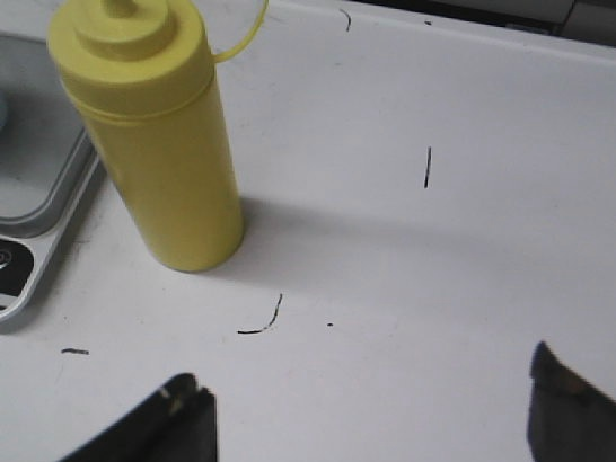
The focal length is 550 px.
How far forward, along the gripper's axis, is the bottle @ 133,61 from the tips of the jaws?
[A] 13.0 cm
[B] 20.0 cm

[A] 13.0 cm

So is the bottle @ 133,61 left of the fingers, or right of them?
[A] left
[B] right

[A] left

